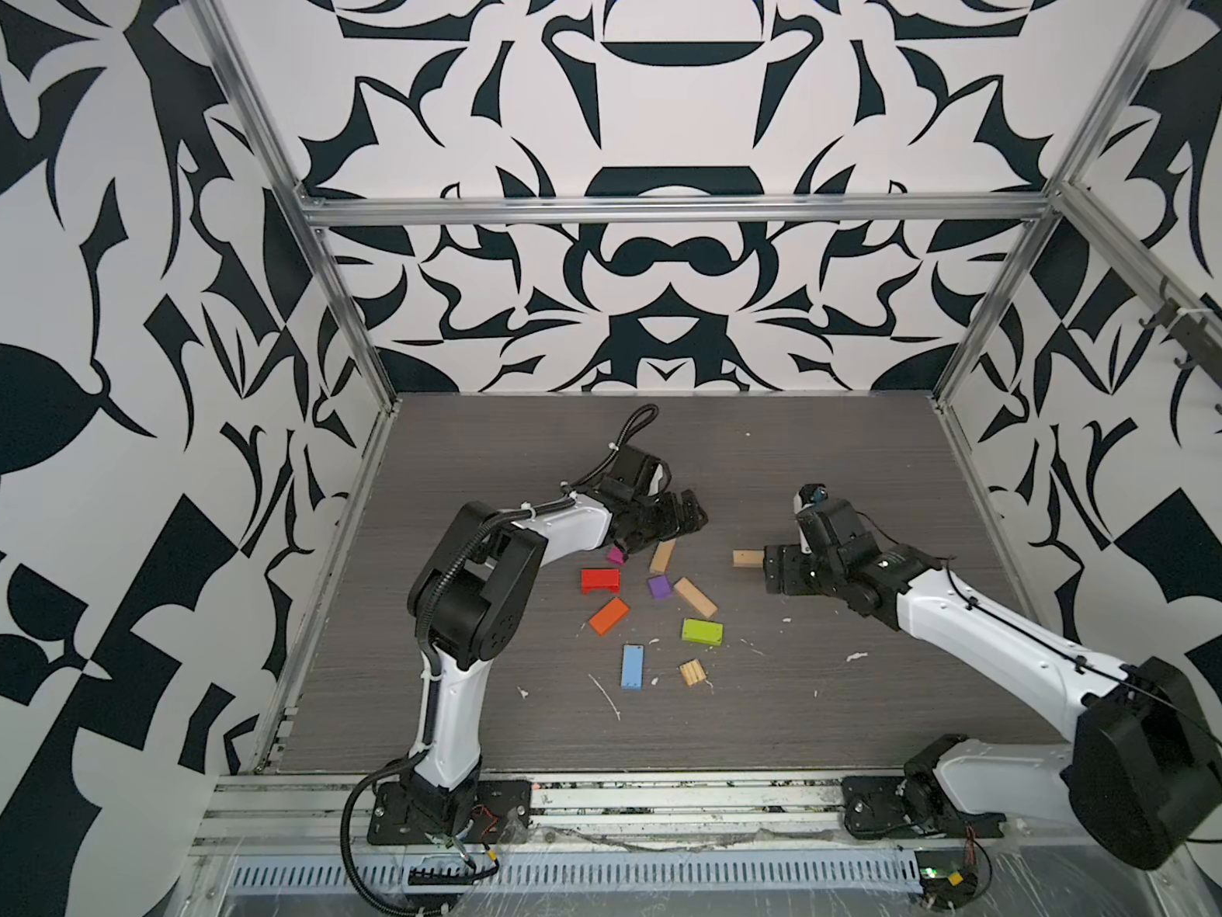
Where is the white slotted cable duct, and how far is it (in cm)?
(823, 871), 71.9 cm
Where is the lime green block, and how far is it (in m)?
(696, 630), 0.900 m
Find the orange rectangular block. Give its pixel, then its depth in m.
(615, 609), 0.922 m
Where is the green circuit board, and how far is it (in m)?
(949, 880), 0.713 m
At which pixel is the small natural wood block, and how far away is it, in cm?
(693, 672), 86.0 cm
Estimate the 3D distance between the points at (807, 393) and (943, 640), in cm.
78.8
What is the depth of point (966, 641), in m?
0.532
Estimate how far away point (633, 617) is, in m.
0.923
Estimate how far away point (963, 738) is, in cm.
66.4
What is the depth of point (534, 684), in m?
0.862
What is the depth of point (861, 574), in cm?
61.9
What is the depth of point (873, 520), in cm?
77.9
